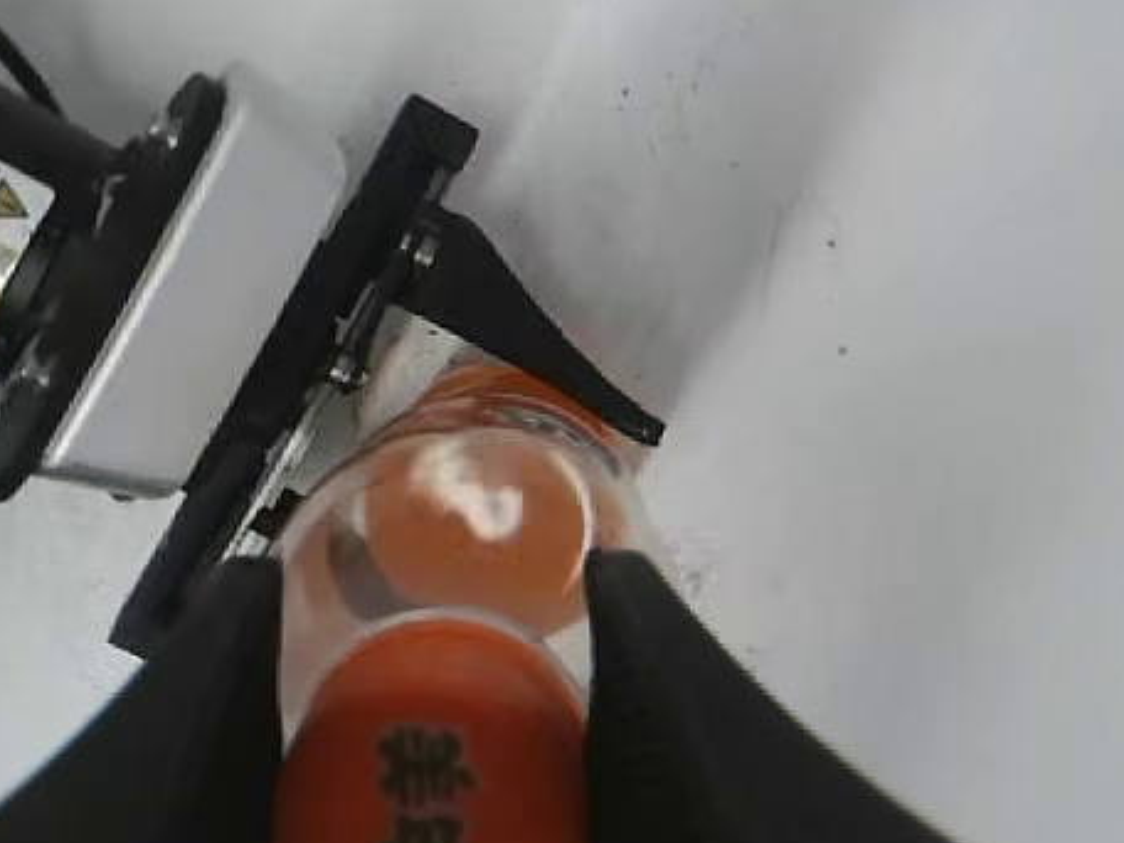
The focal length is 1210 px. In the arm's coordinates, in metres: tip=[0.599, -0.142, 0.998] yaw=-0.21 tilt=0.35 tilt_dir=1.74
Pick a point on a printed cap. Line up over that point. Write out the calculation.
Printed cap: pixel (432, 829)
Going straight down, the gripper lands at: (438, 653)
Gap right in the picture ≈ 0.002 m
Gap up in the picture ≈ -0.010 m
Picture right, in the arm's axes = (cos(yaw), sin(yaw)) = (cos(-0.21), sin(-0.21)) = (0.978, -0.208)
Picture up, in the arm's axes = (-sin(yaw), cos(yaw)) = (0.208, 0.978)
Move = gap right · picture right + gap up · picture up = 0.002 · (0.978, -0.208) + (-0.010) · (0.208, 0.978) = (0.000, -0.010) m
Target = tip + move = (0.599, -0.142) + (0.000, -0.010) = (0.599, -0.152) m
Distance to move = √(0.000² + (-0.010)²) = 0.010 m
Lined up before the move (within 0.02 m)? 0.010 < 0.02, so yes
